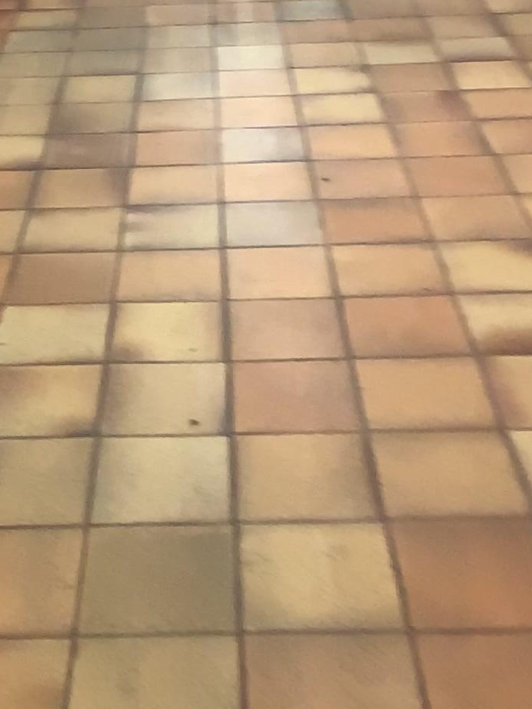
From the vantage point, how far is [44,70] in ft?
12.9

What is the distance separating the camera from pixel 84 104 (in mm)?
3692

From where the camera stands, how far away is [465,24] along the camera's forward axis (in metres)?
4.34

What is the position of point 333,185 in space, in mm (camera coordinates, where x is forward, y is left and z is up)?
(3186, -172, 437)

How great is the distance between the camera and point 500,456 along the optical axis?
2.21 meters

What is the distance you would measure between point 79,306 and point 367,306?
624 millimetres

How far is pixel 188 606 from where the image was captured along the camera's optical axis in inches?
74.3

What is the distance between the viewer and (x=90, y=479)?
7.06ft

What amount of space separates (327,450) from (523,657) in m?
0.56

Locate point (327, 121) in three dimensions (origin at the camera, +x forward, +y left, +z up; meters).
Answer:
(3.56, -0.18, 0.67)

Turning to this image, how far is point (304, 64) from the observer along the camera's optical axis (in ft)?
13.1

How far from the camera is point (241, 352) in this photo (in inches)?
98.8

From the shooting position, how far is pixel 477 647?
5.99 ft

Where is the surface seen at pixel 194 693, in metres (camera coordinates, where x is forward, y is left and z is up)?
(1.74, 0.10, -0.47)

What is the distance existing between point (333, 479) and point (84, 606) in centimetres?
51
